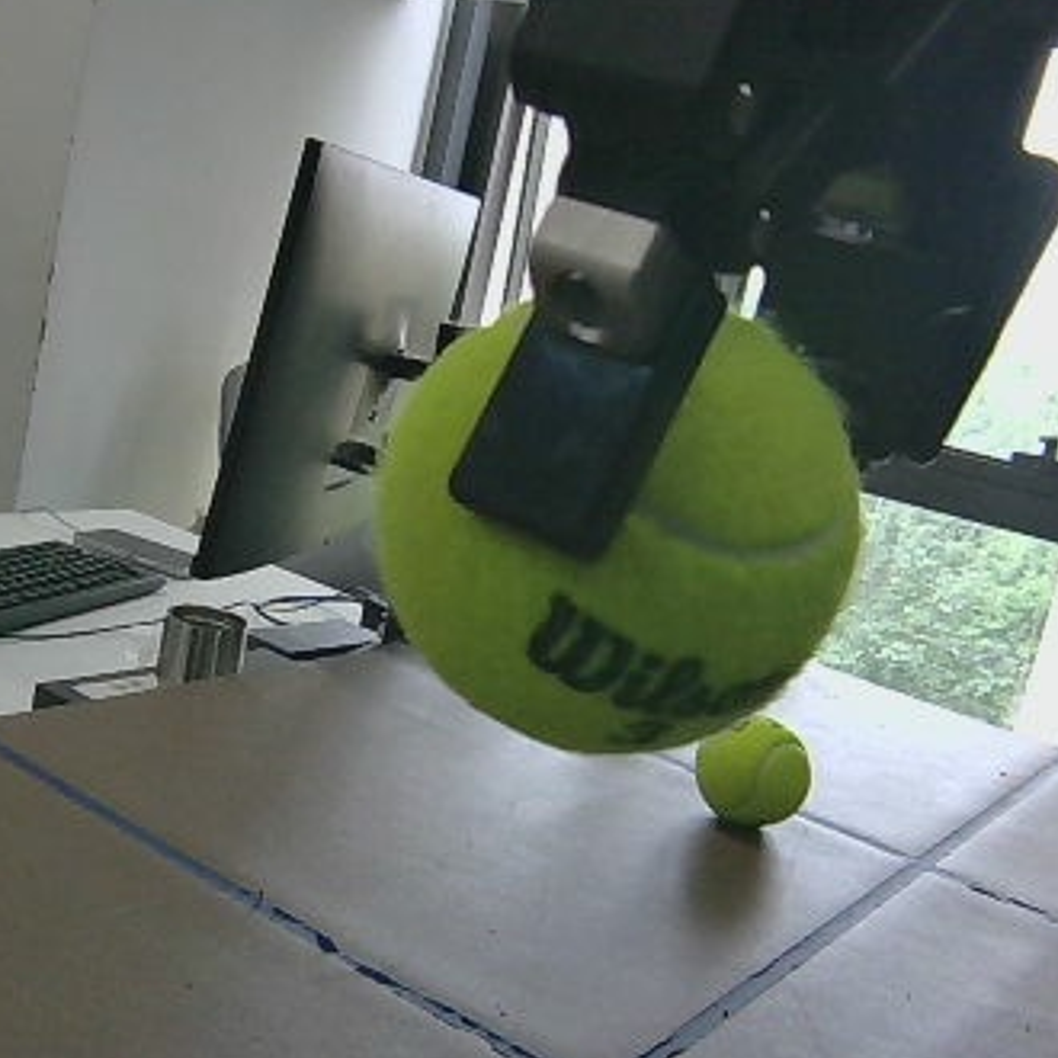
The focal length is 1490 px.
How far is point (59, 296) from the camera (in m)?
2.44
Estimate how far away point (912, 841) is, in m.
0.92
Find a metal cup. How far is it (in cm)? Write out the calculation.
Position in the image: (203, 639)
Edge pixels: (161, 642), (242, 642)
Apparent span = 242 - 161 = 81 px
Physical span ≈ 5.4 cm
Distance = focal length · physical span / apparent span = 1490 · 5.4 / 81 = 99.3 cm
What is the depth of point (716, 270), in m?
0.28
